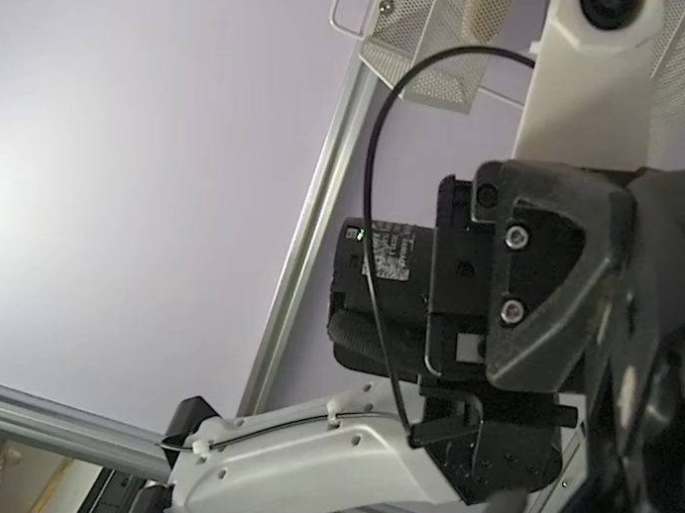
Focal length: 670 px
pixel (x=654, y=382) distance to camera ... 102mm
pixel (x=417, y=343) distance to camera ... 292mm
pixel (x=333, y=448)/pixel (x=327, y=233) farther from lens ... Pixel (x=327, y=233)
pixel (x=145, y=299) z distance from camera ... 811mm
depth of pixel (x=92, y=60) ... 700mm
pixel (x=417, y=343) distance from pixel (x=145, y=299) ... 578mm
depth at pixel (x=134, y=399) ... 875mm
